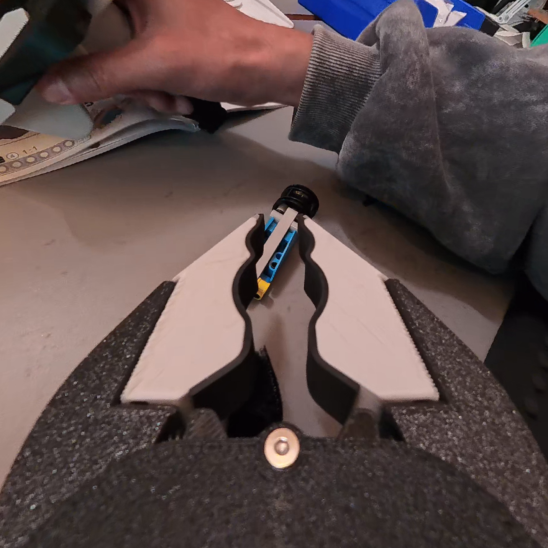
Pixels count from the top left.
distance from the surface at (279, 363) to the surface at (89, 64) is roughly 19.5 centimeters
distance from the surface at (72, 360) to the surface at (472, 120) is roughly 26.7 centimeters
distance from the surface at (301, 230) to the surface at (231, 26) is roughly 14.1 centimeters
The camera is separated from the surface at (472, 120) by 18.7 centimeters.
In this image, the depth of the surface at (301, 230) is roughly 13.3 centimeters.
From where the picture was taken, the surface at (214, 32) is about 17.1 centimeters away.
